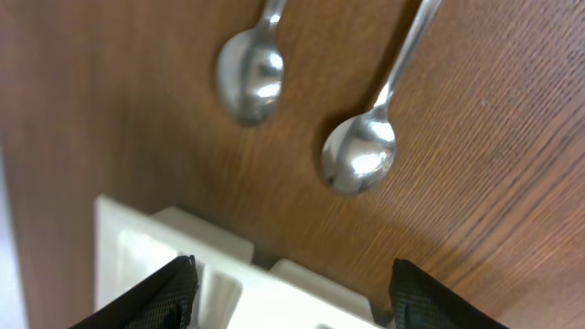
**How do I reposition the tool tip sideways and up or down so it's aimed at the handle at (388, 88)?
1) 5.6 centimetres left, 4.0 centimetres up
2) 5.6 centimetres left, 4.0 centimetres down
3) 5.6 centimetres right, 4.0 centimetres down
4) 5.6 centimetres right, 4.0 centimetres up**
4

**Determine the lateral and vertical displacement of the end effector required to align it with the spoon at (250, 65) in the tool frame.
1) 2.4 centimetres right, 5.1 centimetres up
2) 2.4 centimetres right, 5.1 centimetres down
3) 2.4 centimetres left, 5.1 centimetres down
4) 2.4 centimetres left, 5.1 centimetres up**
4

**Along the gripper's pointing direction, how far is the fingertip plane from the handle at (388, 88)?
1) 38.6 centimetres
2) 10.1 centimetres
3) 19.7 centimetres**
2

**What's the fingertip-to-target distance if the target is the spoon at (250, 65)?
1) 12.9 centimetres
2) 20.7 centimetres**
1

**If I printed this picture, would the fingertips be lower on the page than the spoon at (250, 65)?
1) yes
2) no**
1

